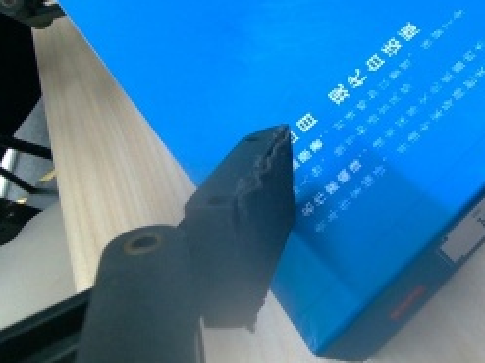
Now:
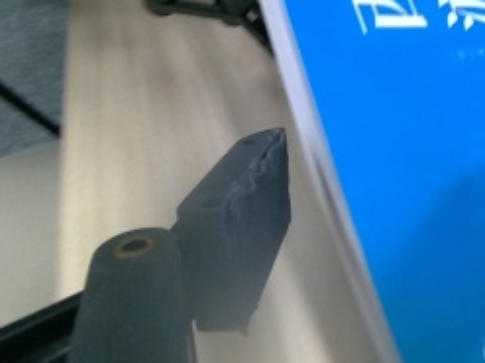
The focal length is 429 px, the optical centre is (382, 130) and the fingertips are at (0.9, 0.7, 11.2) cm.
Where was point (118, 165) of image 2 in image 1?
[93, 174]
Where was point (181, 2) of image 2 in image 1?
[40, 11]
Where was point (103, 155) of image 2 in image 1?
[80, 168]
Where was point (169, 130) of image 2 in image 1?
[119, 133]
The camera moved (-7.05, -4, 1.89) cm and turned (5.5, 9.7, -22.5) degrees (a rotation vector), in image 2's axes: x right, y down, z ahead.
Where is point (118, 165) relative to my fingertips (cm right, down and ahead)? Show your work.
Same point in image 1: (93, 174)
Lens distortion: small
Without the rotation = (93, 174) rotated by (-5.5, -9.7, 22.5) degrees = (-29, 77)
Parallax in x = -29 - 118 = -147 px
Pixels from centre = -29 - 382 = -411 px
Depth = (focal length * move right - pixels from centre * move ahead) / parallax = (429 * (-7.05) - (-411) * 1.89) / (-147) = (-3024.45 - (-776.79)) / (-147) = -2247.66 / (-147) = 15.3 cm
Right of the camera = (x - centre x) * depth / focal length = (118 - 382) * 15.3 / 429 = -9.4 cm
Down from the camera = (y - centre y) * depth / focal length = (165 - 130) * 15.3 / 429 = 1.2 cm
From the fingertips = (right, down, depth) - fingertips = (-9.4, 1.2, 15.3) - (0.9, 0.7, 11.2) = (-10.3, 0.5, 4.1) cm
Between the fingers? no
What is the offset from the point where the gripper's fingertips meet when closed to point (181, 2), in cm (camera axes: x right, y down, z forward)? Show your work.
Same point in image 1: (40, 11)
Lens distortion: small
Without the rotation = (40, 11) rotated by (-5.5, -9.7, 22.5) degrees = (-1, -110)
Parallax in x = -1 - 181 = -182 px
Pixels from centre = -1 - 382 = -383 px
Depth = (focal length * move right - pixels from centre * move ahead) / parallax = (429 * (-7.05) - (-383) * 1.89) / (-182) = (-3024.45 - (-723.87)) / (-182) = -2300.58 / (-182) = 12.6 cm
Right of the camera = (x - centre x) * depth / focal length = (181 - 382) * 12.6 / 429 = -5.9 cm
Down from the camera = (y - centre y) * depth / focal length = (2 - 130) * 12.6 / 429 = -3.8 cm
From the fingertips = (right, down, depth) - fingertips = (-5.9, -3.8, 12.6) - (0.9, 0.7, 11.2) = (-6.8, -4.5, 1.4) cm
Between the fingers? no
